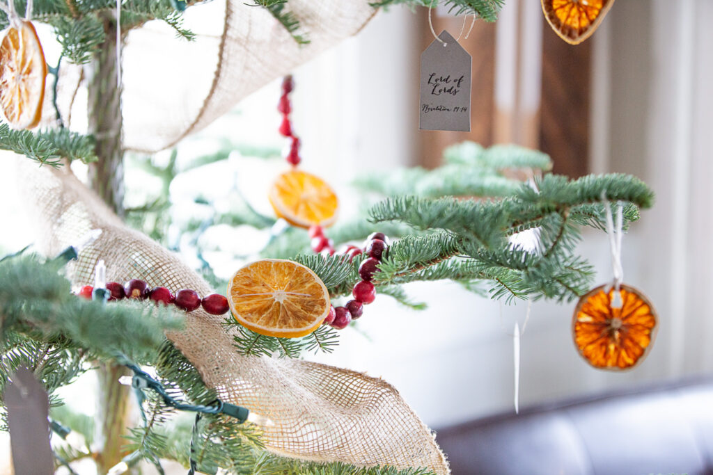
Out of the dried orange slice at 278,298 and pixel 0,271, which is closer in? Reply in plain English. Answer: Pixel 0,271 is closer to the camera.
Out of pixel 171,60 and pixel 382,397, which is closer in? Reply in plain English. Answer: Pixel 382,397 is closer to the camera.
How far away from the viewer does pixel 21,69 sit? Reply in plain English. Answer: Approximately 642 millimetres.
